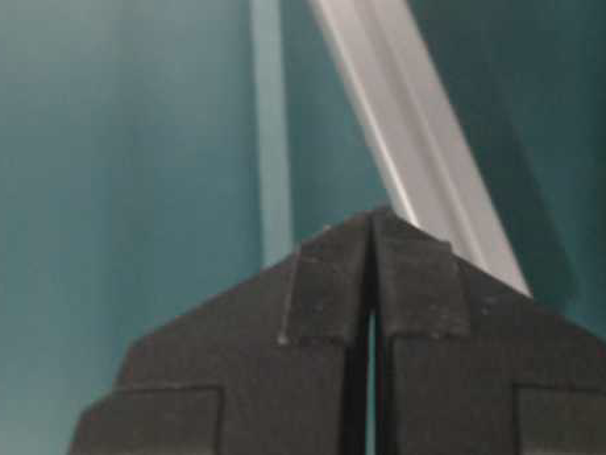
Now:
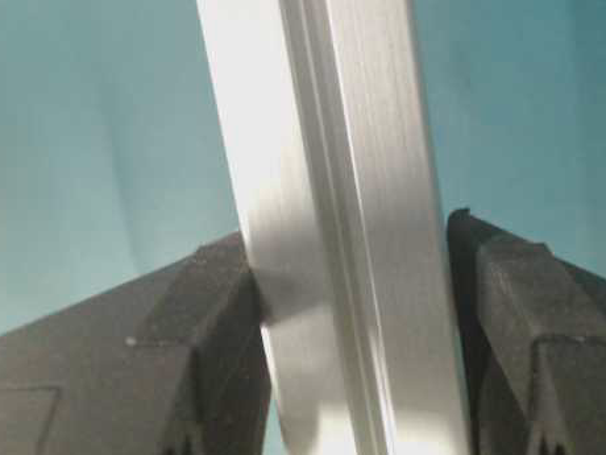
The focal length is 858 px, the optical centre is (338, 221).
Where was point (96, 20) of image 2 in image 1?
out of view
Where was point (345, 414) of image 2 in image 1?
out of view
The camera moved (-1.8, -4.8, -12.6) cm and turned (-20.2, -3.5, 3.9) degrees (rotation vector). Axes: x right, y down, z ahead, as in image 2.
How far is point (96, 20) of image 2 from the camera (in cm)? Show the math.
Match in image 1: out of view, so can't triangulate
Depth by eye: about 46.1 cm
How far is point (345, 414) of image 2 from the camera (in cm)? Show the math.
Match in image 1: out of view, so can't triangulate
Depth by eye: about 12.8 cm
